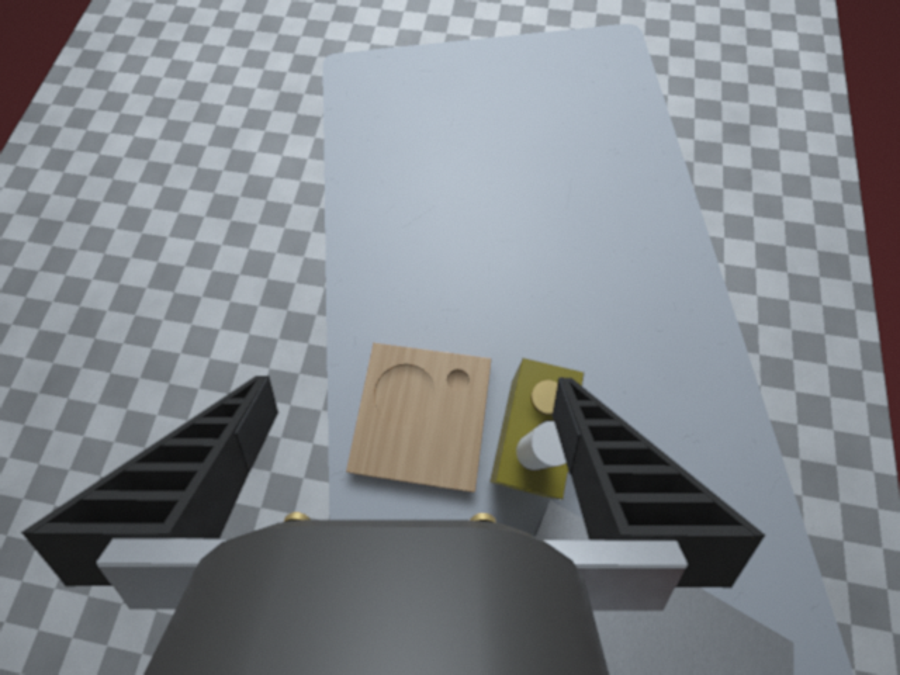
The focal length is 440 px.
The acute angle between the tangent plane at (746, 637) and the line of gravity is 68°.
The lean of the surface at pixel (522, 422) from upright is 90°.
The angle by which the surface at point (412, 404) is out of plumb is 90°.
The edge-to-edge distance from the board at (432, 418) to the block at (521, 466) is 0.008 m.
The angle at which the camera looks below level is 72°.
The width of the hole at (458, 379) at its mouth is 0.014 m.
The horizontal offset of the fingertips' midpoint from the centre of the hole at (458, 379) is 0.037 m.
